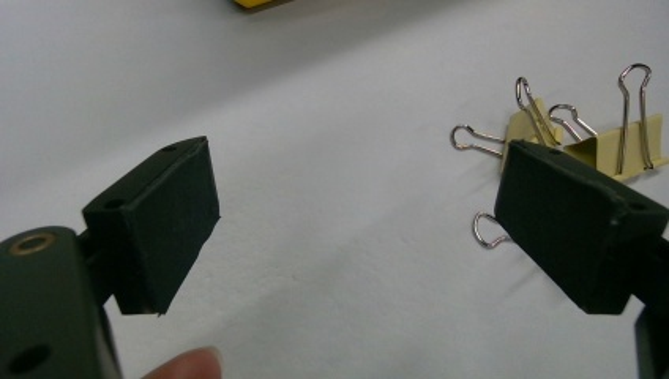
[request] How far does pixel 71,33 lie from the point of view of this shot in cm? Leave out the unit.
[reply] 23.6
[request] How far does the camera sit from pixel 21,207 in cm? Leave out the unit.
[reply] 16.5
[request] how far away is pixel 166,37 from pixel 298,269
(Unit: cm) Leave out the unit.
[reply] 19.2
[request] What is the distance between the camera and pixel 392,308 in cm? Leave out the unit.
[reply] 14.2
[request] Tell me which of pixel 74,98 and pixel 298,269 is more distant from the lens.
[reply] pixel 74,98
